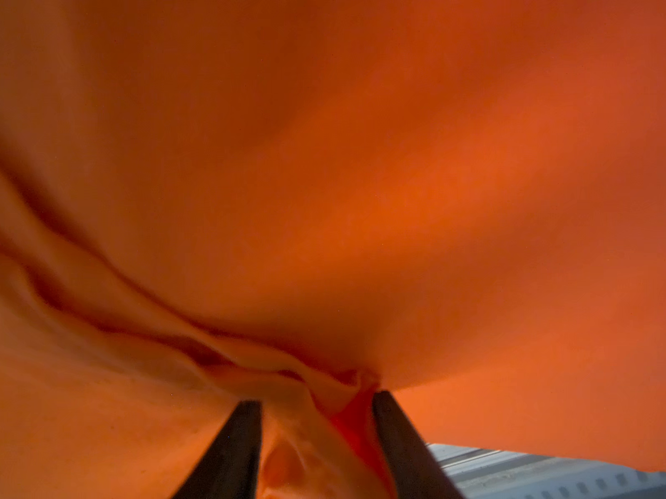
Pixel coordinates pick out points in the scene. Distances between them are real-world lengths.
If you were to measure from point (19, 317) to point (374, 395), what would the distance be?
4.36 inches

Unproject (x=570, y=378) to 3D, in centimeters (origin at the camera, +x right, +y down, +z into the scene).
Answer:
(8.9, 4.6, 11.0)

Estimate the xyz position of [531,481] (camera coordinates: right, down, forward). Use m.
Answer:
(0.130, 0.142, 0.191)

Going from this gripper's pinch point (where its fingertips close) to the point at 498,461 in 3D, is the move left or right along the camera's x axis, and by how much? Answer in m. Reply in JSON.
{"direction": "right", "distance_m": 0.108}

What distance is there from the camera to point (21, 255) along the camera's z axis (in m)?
0.077

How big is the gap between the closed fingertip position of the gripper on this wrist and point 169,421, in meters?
0.060

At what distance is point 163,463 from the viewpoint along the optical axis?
0.115 m

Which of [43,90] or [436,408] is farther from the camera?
[436,408]

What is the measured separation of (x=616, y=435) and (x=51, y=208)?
224mm

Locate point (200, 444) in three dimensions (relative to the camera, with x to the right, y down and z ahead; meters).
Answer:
(-0.052, 0.072, 0.108)

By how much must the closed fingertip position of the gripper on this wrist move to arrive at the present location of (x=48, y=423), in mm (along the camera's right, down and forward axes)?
(-105, 14, 7)

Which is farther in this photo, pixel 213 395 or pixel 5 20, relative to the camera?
pixel 213 395

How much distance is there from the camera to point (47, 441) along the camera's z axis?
107mm

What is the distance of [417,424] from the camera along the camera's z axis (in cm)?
11.7

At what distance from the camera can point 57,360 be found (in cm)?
8.7

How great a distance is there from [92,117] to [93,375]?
0.078 metres

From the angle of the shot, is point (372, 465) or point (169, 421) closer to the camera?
point (372, 465)

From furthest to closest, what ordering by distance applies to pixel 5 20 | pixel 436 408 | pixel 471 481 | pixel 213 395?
1. pixel 471 481
2. pixel 436 408
3. pixel 213 395
4. pixel 5 20

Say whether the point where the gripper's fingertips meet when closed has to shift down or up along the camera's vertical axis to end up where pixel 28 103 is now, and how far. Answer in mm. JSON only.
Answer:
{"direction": "up", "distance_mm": 83}

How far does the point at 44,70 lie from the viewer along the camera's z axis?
62mm

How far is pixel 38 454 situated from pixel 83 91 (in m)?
0.137

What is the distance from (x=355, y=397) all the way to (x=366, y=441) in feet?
0.040

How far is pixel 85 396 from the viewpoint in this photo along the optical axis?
3.86 inches

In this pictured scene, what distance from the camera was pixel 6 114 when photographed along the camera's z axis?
0.065m

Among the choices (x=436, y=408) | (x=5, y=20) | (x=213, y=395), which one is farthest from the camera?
(x=436, y=408)

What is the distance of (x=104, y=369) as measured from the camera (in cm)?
8.8
